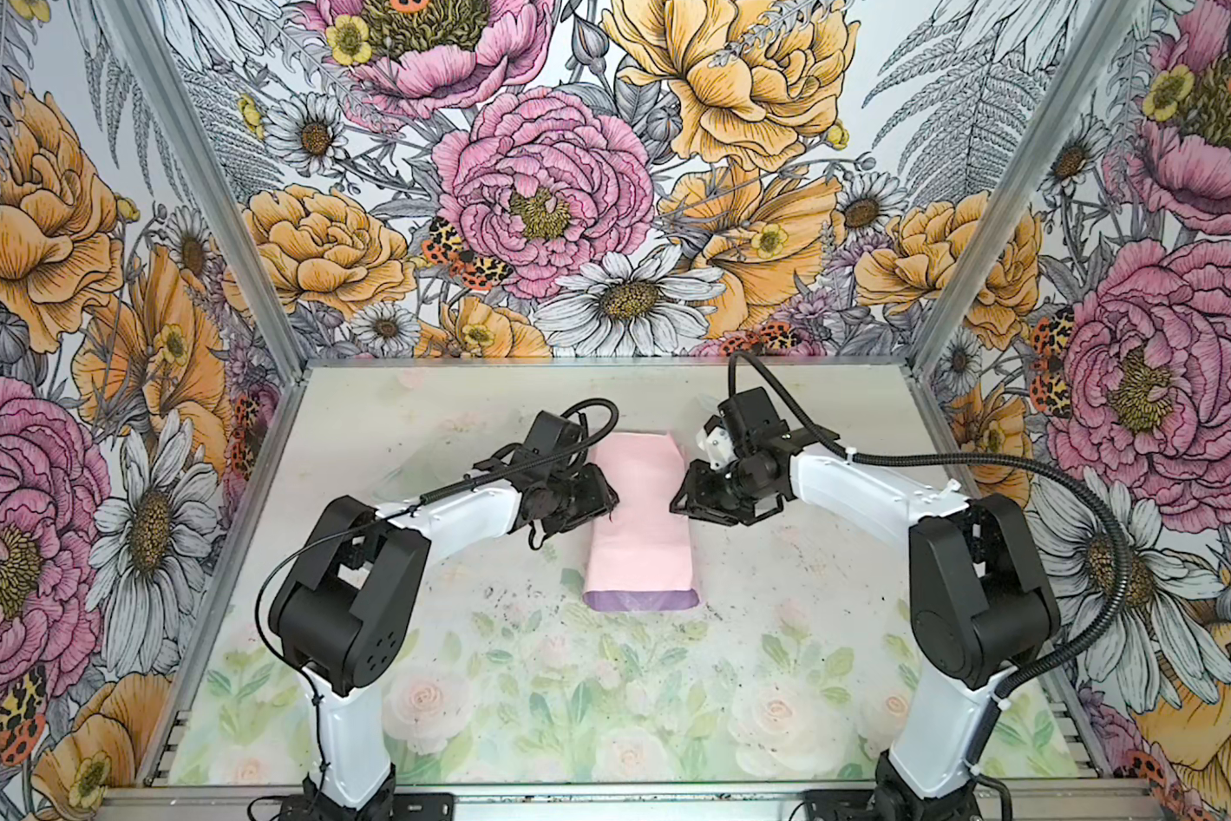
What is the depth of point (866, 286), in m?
1.172
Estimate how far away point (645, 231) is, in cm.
108.1
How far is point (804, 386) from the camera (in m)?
1.232
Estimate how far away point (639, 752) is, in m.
0.806
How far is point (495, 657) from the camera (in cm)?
88.5
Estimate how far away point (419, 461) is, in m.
1.102
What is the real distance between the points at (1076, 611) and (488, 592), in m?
0.812
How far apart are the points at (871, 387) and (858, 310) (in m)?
0.147
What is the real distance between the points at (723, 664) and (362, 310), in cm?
85.4
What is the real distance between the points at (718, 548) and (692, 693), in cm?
22.1
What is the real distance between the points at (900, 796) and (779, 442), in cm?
37.3
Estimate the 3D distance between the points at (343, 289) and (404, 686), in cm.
67.9
